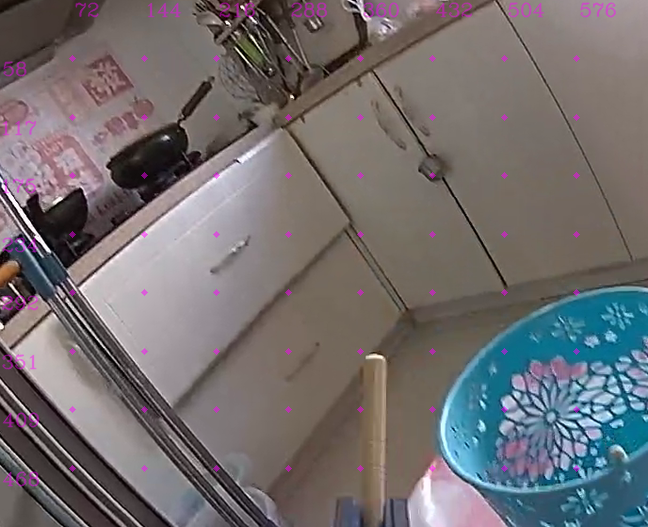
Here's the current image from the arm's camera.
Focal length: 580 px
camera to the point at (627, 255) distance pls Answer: about 4.0 feet
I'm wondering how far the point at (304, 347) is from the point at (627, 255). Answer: about 2.8 feet
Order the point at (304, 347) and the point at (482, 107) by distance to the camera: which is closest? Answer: the point at (482, 107)
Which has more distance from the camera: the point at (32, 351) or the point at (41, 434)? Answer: the point at (32, 351)
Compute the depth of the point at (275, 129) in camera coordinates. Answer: about 5.2 feet
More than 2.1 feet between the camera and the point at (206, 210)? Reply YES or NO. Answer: YES
